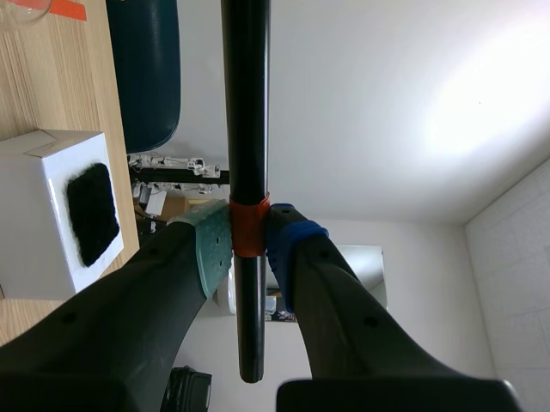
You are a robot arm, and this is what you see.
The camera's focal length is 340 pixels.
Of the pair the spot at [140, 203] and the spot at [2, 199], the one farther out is the spot at [140, 203].
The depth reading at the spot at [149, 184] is two hundred six centimetres.
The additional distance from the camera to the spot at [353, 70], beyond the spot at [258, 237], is one hundred thirty-seven centimetres.
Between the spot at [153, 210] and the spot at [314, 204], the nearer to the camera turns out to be the spot at [153, 210].
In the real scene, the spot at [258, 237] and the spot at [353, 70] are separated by one hundred fifty-three centimetres, point to point.
